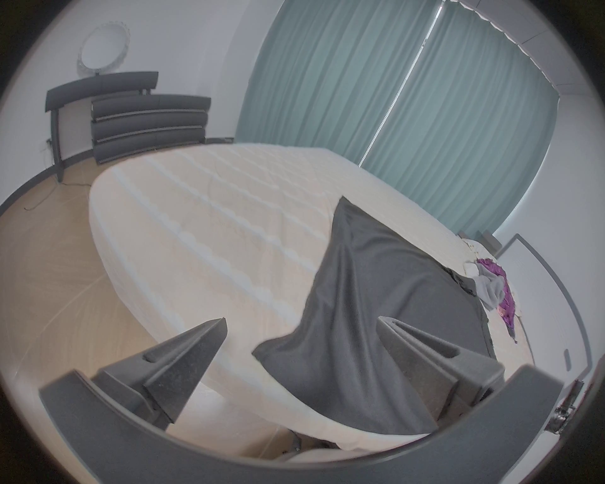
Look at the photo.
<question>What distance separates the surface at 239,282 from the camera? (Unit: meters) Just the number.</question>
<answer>0.166</answer>
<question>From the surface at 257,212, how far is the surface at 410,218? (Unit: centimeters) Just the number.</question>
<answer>70.1</answer>
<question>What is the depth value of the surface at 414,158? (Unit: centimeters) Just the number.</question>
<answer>122.4</answer>
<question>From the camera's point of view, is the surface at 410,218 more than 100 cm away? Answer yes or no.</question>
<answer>No.</answer>
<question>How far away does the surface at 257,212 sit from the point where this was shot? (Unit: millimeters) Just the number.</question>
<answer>263</answer>
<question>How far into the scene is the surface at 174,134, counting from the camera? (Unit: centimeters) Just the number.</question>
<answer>116.6</answer>
